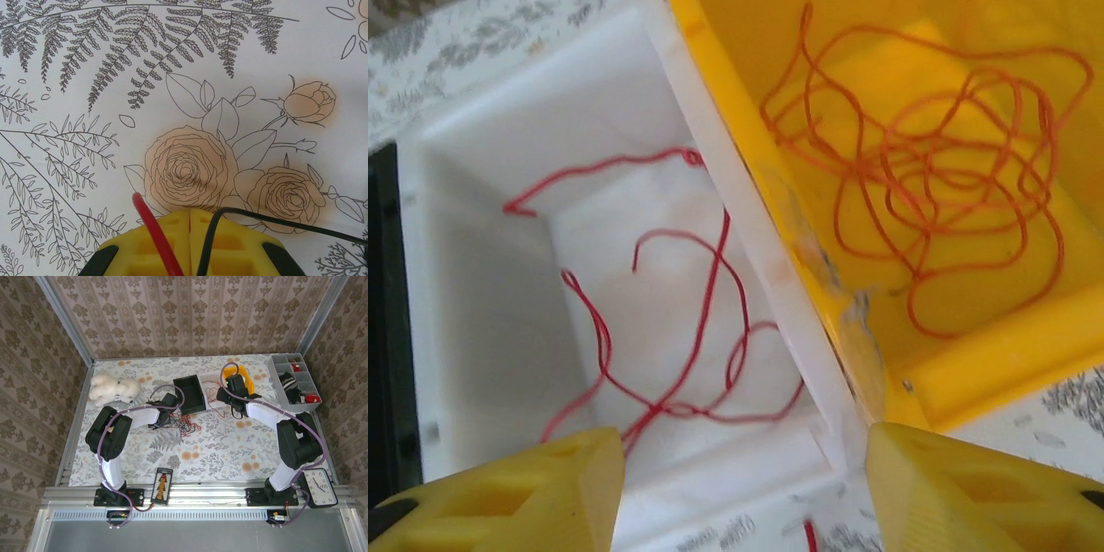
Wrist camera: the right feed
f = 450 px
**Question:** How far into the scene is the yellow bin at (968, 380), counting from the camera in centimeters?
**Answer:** approximately 13.0 cm

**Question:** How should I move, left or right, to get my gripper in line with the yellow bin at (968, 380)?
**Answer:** right

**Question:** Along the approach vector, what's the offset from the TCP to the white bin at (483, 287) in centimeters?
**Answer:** approximately 9.3 cm

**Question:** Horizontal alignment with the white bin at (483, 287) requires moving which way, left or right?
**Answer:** left

